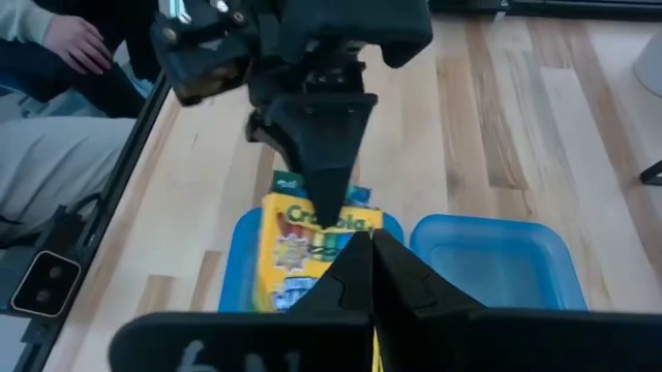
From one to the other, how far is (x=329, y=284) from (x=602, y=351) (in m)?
0.04

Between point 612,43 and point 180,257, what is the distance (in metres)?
0.58

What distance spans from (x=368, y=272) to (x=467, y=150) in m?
0.32

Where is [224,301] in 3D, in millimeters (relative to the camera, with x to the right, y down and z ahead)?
(-87, 90, 267)

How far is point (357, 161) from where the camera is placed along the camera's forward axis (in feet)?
1.15

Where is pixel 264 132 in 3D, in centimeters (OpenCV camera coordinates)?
(-4.7, -3.7, 22.6)

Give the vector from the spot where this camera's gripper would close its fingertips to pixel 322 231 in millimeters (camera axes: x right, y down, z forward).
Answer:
(-18, 7, 88)

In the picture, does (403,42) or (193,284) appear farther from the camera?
(193,284)

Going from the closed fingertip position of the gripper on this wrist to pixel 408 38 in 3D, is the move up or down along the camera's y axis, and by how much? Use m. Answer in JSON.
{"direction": "up", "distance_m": 0.082}

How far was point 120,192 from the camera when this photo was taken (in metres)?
0.33

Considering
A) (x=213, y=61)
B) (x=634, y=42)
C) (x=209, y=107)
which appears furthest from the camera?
(x=634, y=42)

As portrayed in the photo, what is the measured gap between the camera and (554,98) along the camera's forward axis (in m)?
0.40

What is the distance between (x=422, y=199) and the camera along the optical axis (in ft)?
1.08

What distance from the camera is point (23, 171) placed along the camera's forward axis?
22.93 inches

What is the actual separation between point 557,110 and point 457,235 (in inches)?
8.68

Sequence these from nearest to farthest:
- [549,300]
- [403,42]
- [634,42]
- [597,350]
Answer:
[597,350] → [403,42] → [549,300] → [634,42]

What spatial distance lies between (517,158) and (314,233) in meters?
0.26

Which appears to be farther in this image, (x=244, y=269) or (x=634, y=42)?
(x=634, y=42)

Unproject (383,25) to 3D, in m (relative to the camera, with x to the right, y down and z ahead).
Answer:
(0.019, -0.064, 0.132)

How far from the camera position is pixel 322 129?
0.18 meters

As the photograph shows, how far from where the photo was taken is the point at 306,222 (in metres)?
0.20

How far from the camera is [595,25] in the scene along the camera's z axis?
461 millimetres

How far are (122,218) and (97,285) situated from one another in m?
0.06

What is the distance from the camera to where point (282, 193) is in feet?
0.64

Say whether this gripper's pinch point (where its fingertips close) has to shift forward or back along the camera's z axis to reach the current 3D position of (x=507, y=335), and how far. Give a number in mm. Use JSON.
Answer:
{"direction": "back", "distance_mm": 74}

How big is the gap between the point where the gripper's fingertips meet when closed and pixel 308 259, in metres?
0.09

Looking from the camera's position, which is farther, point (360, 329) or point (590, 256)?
point (590, 256)
